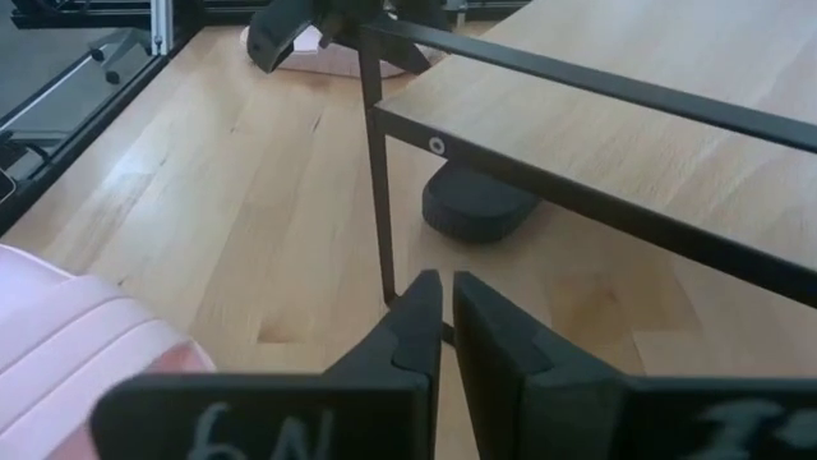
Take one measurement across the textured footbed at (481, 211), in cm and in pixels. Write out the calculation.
Actual size: about 7.7 cm
Edge pixels: (424, 188), (517, 226)
Apparent size = sqrt((517 - 424)^2 + (226 - 188)^2) = 100 px
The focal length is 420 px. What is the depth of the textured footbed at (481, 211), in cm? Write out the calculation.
Distance = focal length * actual size / apparent size = 420 * 7.7 / 100 = 32.3 cm
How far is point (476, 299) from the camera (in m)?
0.088
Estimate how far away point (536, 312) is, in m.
0.280
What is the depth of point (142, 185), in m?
0.375
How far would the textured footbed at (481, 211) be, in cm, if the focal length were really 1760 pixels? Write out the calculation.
Distance = focal length * actual size / apparent size = 1760 * 7.7 / 100 = 135.5 cm
